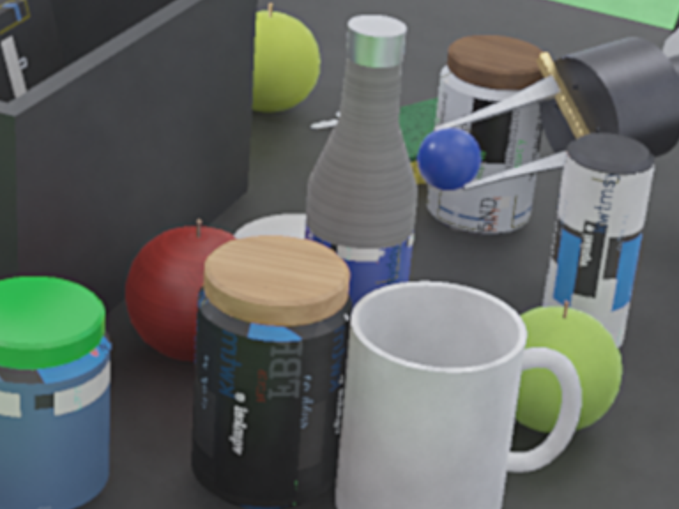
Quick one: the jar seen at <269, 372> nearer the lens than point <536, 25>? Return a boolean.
true
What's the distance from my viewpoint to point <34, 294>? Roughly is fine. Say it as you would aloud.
thirty-five inches
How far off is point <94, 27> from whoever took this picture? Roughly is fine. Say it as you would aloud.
forty-eight inches
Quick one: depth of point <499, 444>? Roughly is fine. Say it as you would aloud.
thirty-four inches
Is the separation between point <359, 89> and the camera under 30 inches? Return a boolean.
false
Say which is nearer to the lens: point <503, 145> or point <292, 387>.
point <292, 387>
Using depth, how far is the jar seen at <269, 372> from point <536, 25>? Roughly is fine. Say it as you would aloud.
thirty-two inches
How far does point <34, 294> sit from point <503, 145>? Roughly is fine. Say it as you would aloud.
sixteen inches
